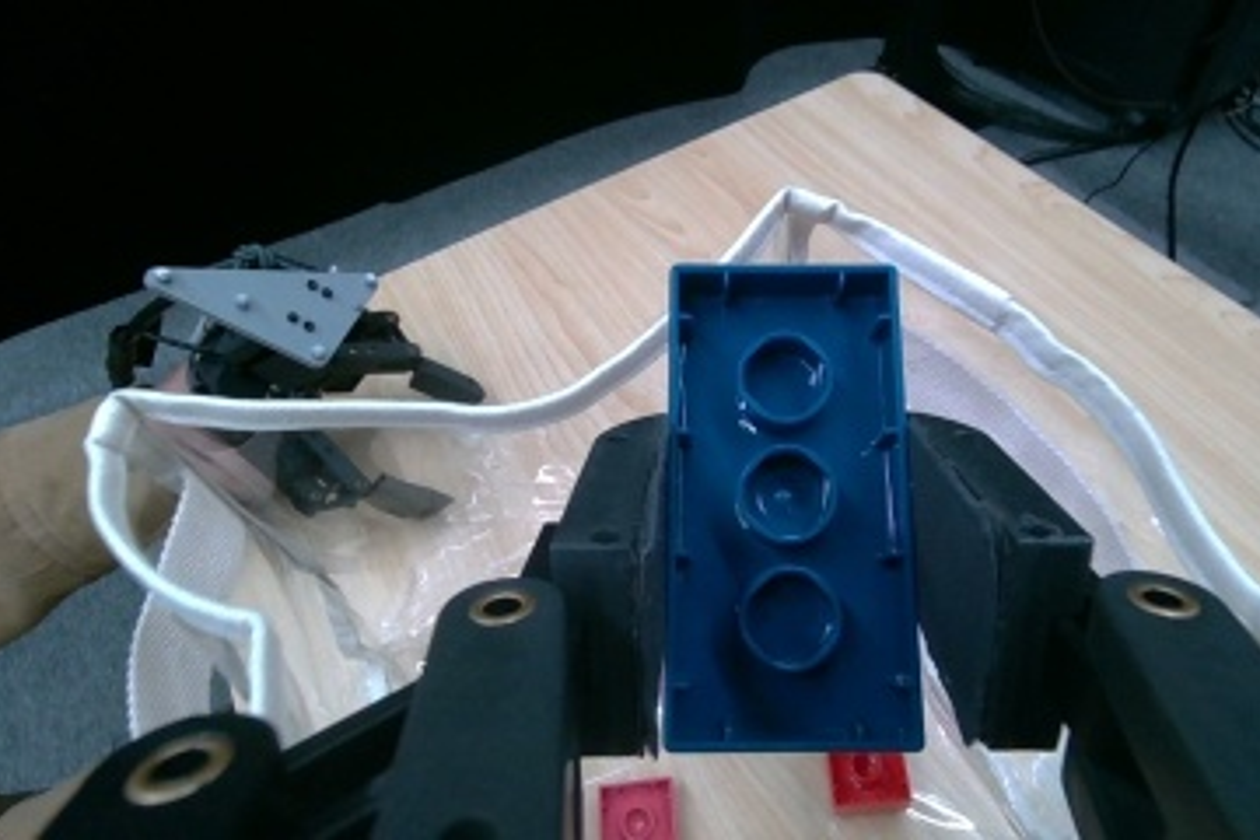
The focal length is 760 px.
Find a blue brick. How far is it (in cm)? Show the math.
Location: (789, 624)
Opposite edges: (792, 267), (792, 750)
Size in the image = 750 - 267 = 483 px
True size ≈ 6.5 cm
Depth = focal length × true size / size in the image = 760 × 6.5 / 483 = 10.2 cm
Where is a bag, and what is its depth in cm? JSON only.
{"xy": [351, 561], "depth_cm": 40.4}
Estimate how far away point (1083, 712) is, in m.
0.07
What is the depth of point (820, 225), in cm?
23.6
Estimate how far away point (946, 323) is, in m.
0.48
